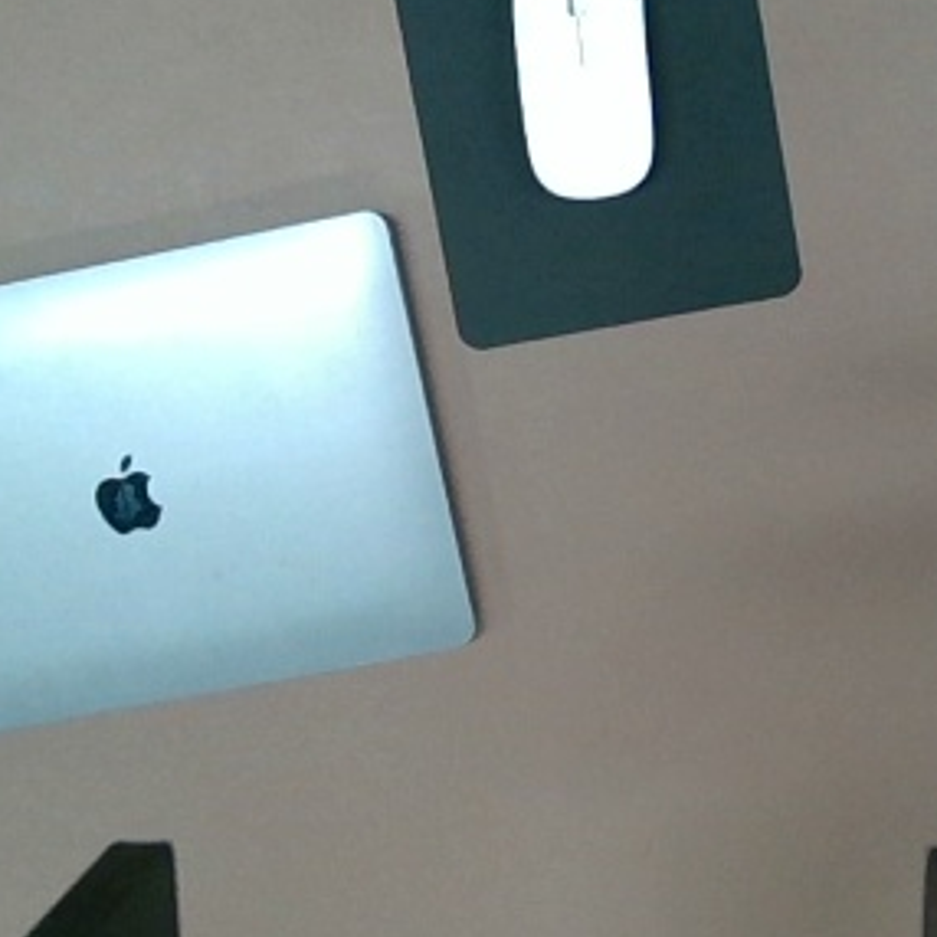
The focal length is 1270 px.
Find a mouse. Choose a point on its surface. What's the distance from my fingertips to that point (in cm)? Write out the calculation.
Where the fingertips would meet: pixel (549, 913), depth ≈ 16.4 cm
Mouse: pixel (578, 8), depth ≈ 55.2 cm
Forward = object depth − fingertip depth = 55.2 − 16.4 = 38.8 cm
Right of the fingertips ≈ -1.2 cm
Down from the fingertips ≈ -24.7 cm
Straight-line distance = √(forward² + right² + down²) = √(38.8² + (-1.2)² + (-24.7)²) = 46.0 cm
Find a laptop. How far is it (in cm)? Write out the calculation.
Position in the image: (129, 483)
Opposite edges: (76, 270), (163, 700)
Apparent size = √((163 − 76)² + (700 − 270)²) = 439 px
Actual size ≈ 21.1 cm
Distance = focal length × actual size ÷ apparent size = 1270 × 21.1 ÷ 439 = 61.0 cm
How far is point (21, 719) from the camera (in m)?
0.621
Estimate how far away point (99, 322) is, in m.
0.592
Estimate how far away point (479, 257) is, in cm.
59.5
